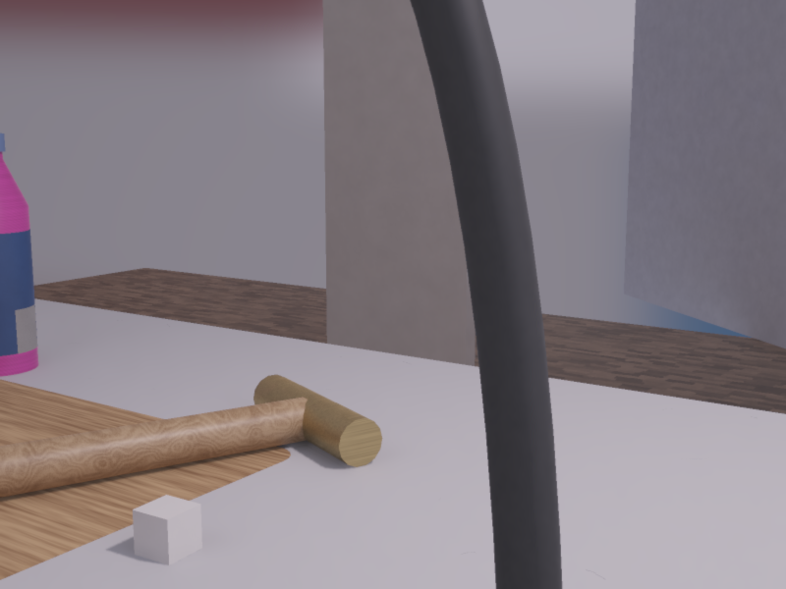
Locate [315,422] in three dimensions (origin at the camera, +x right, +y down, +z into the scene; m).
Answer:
(-0.043, 0.071, 0.547)

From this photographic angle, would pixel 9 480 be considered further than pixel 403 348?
No

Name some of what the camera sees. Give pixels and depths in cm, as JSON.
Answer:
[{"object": "hammer", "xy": [194, 440], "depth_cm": 52.6}]

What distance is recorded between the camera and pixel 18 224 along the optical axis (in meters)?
0.716

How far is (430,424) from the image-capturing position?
0.607 m

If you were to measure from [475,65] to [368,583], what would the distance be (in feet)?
0.871

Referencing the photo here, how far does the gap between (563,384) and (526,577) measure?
1.685 feet

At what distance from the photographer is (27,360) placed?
0.734 metres

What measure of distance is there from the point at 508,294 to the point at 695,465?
0.384 m

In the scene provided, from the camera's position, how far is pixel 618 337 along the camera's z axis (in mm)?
4660

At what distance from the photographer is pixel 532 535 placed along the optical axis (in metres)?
0.194

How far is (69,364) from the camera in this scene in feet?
2.484

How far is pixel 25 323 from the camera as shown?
0.729 meters

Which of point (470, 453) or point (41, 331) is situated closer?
point (470, 453)

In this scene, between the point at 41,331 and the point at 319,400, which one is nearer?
the point at 319,400

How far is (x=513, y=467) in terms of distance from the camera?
193 mm

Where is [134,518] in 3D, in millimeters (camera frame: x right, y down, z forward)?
(-110, 95, 422)

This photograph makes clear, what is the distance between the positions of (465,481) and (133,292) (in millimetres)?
5615
